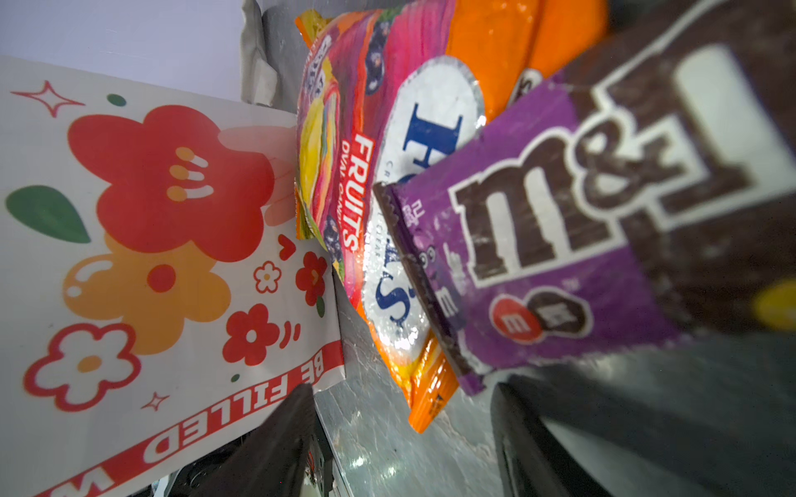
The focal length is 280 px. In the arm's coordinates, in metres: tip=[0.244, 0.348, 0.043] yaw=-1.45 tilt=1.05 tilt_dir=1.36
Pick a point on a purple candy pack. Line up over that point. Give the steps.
Purple candy pack: at (560, 258)
Where the gripper would land: (425, 386)
Error right in the picture ≈ 0.046 m
Error up in the picture ≈ 0.055 m
Picture right, in the arm's axes = (cos(yaw), sin(yaw)) = (cos(-1.45), sin(-1.45)) = (0.121, -0.993)
Picture up, in the arm's axes = (-sin(yaw), cos(yaw)) = (0.993, 0.121)
Move = error right · picture right + error up · picture up = 0.046 · (0.121, -0.993) + 0.055 · (0.993, 0.121) = (0.060, -0.039) m
New position = tip + move = (0.244, 0.348) + (0.060, -0.039) = (0.304, 0.309) m
Length of the move = √(0.060² + (-0.039)²) = 0.072 m
Already lined up (within 0.02 m)? 0.072 ≥ 0.02, so no
